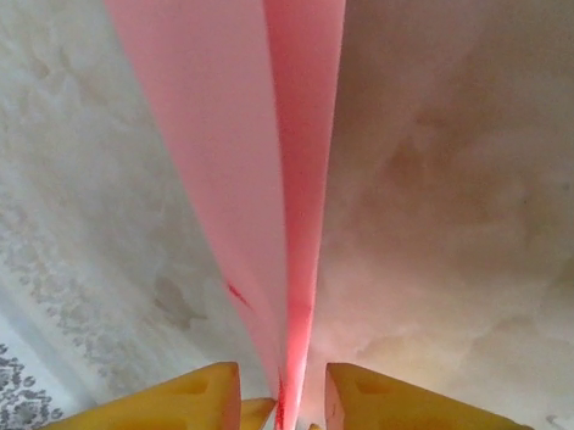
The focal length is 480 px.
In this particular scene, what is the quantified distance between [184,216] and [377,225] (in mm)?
76

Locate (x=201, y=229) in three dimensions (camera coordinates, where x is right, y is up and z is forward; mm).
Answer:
(-28, -5, 155)

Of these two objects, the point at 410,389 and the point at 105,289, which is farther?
the point at 105,289

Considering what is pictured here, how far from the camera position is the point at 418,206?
0.304 feet

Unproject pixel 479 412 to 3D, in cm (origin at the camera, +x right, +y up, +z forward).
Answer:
(2.8, -2.9, 7.0)

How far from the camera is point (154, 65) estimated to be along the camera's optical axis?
115 millimetres

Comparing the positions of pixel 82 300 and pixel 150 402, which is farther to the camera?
pixel 82 300

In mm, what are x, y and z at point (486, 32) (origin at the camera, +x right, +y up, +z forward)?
(28, 26, 66)

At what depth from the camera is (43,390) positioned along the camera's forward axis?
672mm

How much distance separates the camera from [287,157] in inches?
3.99

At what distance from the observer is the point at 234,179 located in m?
0.12

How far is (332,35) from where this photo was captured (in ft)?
0.26

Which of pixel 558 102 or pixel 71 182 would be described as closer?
pixel 558 102

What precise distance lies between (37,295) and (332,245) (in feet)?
1.42

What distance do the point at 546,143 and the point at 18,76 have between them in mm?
184

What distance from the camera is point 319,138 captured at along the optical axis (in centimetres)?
9.5

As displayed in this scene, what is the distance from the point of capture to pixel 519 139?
0.07 meters

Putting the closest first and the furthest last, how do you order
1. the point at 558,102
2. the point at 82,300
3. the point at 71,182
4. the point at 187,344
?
the point at 558,102
the point at 71,182
the point at 187,344
the point at 82,300

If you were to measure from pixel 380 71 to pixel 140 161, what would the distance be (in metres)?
0.10

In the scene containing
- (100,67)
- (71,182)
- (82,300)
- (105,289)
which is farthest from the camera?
(82,300)

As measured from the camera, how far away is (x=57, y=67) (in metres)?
0.16

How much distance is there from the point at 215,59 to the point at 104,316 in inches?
10.54

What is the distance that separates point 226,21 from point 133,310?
21.0cm
